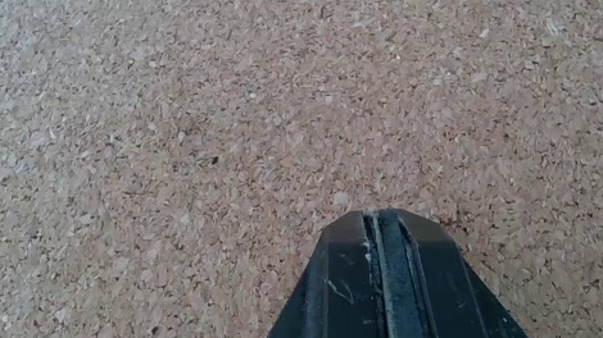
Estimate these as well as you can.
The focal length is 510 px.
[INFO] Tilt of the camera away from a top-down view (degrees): 28
